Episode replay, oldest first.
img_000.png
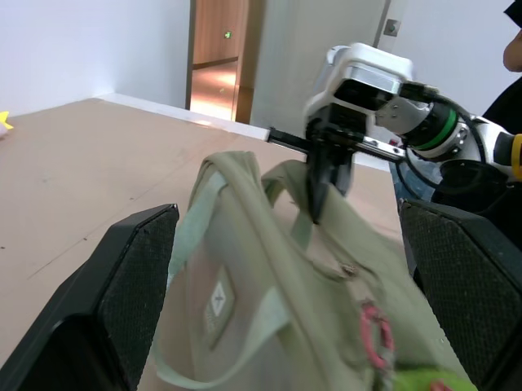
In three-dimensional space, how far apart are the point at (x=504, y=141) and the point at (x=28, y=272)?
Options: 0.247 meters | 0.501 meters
0.501 meters

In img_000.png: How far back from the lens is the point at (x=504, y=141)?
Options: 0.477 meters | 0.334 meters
0.334 meters

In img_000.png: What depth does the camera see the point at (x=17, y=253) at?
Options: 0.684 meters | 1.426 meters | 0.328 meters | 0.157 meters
0.328 meters

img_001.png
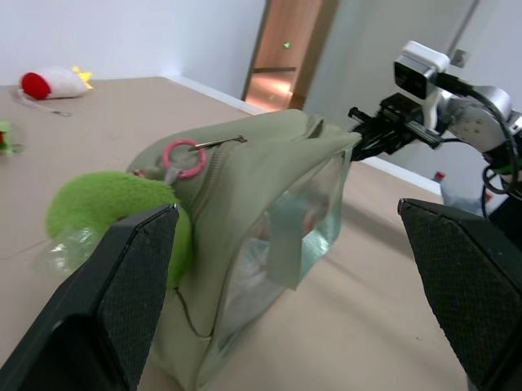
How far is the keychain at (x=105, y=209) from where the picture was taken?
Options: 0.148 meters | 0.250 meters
0.148 meters

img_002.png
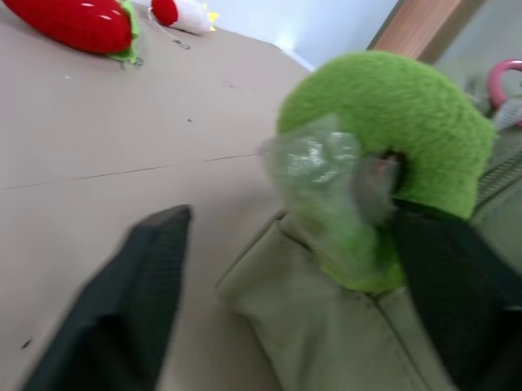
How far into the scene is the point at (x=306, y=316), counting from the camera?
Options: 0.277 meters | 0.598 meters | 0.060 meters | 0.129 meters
0.129 meters

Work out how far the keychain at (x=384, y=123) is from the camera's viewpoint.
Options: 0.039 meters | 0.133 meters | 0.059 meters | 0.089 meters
0.089 meters

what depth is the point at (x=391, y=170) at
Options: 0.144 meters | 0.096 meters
0.096 meters

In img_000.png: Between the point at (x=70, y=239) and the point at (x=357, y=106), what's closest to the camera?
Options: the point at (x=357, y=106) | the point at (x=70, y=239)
the point at (x=357, y=106)

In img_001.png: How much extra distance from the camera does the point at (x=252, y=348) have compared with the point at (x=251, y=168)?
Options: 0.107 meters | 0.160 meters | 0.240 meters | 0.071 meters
0.071 meters

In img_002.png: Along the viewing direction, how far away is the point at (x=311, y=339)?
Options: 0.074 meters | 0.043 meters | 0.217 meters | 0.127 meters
0.127 meters

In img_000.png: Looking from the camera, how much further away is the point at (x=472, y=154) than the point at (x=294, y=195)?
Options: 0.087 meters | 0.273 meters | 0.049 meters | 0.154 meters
0.049 meters

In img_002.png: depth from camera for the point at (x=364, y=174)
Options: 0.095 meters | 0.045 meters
0.095 meters

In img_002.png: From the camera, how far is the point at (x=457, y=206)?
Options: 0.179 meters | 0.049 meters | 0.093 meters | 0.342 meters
0.093 meters

